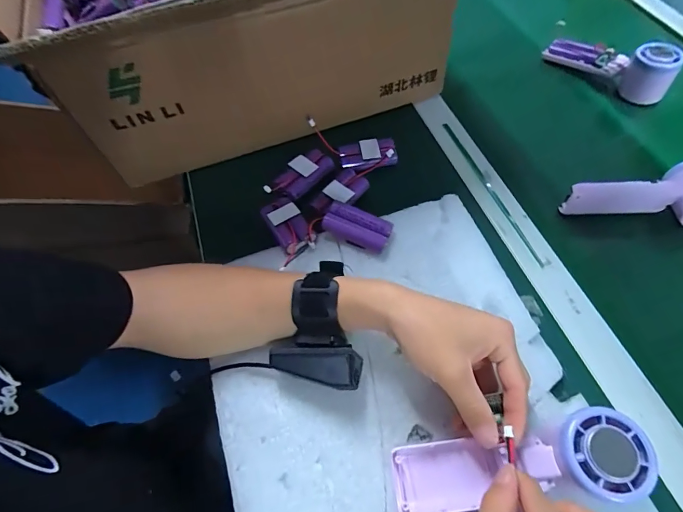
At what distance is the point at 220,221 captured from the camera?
1.476ft

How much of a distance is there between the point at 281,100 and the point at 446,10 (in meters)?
0.203

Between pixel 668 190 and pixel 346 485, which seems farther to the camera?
pixel 668 190

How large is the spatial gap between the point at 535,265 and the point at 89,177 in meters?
0.822

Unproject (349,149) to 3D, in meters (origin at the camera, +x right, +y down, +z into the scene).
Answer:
(0.011, -0.124, 0.456)

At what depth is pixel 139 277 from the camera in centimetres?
32.5

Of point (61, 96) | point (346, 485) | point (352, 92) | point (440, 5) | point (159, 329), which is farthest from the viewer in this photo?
point (352, 92)

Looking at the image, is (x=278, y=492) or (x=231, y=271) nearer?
(x=278, y=492)

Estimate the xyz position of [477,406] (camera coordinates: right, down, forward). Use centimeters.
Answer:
(9.2, 10.1, 25.6)

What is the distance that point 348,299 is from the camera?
28.8 cm

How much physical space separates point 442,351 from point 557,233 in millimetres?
294

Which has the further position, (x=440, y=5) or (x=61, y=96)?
(x=440, y=5)

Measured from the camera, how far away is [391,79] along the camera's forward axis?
46.5 cm

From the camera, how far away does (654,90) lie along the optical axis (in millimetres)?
483

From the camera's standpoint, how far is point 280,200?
0.424 metres

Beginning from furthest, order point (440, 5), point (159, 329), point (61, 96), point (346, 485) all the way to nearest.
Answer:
point (440, 5) > point (61, 96) > point (159, 329) > point (346, 485)

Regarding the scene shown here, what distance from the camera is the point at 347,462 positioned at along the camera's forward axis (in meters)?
0.296

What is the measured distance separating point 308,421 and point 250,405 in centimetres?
5.0

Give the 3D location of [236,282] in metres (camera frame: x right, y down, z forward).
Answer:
(-0.084, 0.021, 0.323)

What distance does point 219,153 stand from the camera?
47.5 centimetres

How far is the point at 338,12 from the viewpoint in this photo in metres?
0.367

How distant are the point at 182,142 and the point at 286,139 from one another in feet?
0.386

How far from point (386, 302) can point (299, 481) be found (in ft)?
0.486
